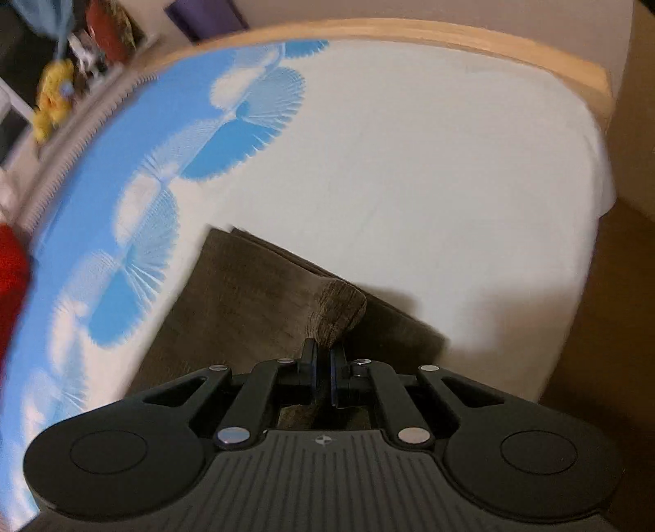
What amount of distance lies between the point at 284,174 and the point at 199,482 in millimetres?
324

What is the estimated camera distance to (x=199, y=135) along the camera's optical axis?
1.471 feet

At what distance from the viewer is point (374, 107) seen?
0.318 metres

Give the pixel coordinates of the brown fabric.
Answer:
(339,310)

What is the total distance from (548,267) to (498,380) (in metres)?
0.097

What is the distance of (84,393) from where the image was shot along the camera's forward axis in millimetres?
342

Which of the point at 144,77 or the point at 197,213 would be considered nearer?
the point at 197,213

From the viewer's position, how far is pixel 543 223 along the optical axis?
20.7 cm

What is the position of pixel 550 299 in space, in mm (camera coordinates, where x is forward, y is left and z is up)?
(188, -170, -20)

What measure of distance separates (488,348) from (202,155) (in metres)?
0.450

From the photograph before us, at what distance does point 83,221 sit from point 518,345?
81.9 cm

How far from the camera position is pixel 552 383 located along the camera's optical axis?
0.171 metres

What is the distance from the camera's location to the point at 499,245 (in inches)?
8.53

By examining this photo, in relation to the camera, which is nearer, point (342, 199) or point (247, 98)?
point (342, 199)

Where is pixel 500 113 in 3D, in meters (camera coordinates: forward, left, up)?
(0.256, -0.185, 0.171)

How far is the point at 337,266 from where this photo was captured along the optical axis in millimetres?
262

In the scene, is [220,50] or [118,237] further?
[220,50]

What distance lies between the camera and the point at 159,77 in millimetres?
739
